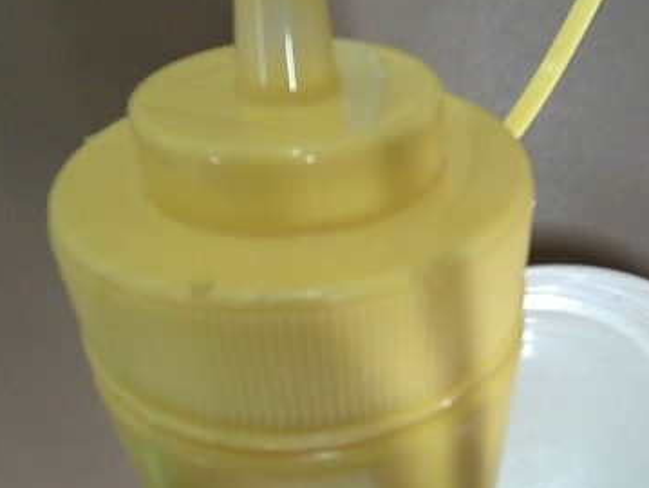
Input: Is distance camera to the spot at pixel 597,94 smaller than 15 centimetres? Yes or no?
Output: No.
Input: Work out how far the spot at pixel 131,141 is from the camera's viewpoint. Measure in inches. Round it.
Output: 3 inches.
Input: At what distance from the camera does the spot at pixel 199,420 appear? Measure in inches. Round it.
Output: 3 inches.
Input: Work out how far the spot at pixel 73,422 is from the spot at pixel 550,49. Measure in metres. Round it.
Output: 0.24 metres.
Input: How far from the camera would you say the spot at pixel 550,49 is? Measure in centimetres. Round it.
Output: 24 centimetres.
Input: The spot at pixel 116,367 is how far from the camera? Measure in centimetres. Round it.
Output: 8 centimetres.
